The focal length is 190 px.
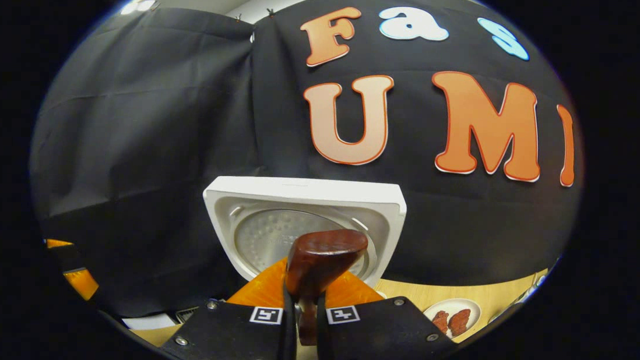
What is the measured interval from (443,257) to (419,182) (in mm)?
294

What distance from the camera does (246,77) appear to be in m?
0.707

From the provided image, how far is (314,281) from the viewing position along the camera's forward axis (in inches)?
3.07

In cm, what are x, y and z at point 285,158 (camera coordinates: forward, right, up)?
(75.4, -13.9, 9.9)

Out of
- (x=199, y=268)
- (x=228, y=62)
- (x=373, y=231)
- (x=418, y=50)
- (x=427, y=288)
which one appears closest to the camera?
(x=373, y=231)

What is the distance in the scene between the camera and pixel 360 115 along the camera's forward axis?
0.524 meters

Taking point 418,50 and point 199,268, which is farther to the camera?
point 199,268

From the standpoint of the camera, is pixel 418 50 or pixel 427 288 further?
pixel 427 288

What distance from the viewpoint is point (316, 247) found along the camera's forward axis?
73mm

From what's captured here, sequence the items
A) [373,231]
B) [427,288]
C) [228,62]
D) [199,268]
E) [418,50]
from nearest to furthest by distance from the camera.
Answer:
[373,231] → [418,50] → [427,288] → [199,268] → [228,62]

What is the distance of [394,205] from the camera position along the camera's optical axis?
14.7 cm

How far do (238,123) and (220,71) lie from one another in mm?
294

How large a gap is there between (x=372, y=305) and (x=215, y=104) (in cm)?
79.6

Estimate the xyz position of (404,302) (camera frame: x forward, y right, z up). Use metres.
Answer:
(0.068, 0.044, -0.070)

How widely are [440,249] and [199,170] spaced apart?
86.0 centimetres

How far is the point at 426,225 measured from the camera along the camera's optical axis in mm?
474

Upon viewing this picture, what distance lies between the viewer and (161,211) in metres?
0.445

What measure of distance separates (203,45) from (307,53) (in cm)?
48.6

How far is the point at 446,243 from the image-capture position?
0.443m

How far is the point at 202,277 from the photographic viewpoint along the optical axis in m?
0.554

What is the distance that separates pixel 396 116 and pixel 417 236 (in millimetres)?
403

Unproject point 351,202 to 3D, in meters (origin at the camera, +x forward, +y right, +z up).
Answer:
(0.153, 0.026, -0.021)

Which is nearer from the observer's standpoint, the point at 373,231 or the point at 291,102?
the point at 373,231
